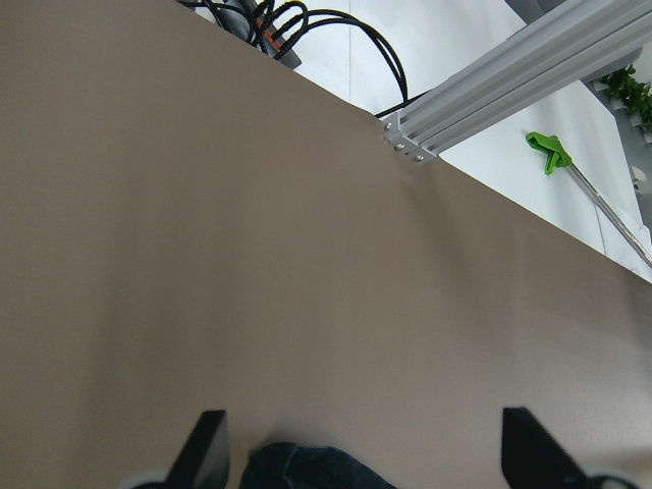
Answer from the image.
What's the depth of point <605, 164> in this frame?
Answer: 1.40 meters
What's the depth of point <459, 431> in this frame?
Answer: 0.46 meters
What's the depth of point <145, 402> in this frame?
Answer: 0.27 meters
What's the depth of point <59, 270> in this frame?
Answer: 0.27 meters
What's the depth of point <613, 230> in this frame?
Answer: 1.23 meters
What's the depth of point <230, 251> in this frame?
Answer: 0.35 meters
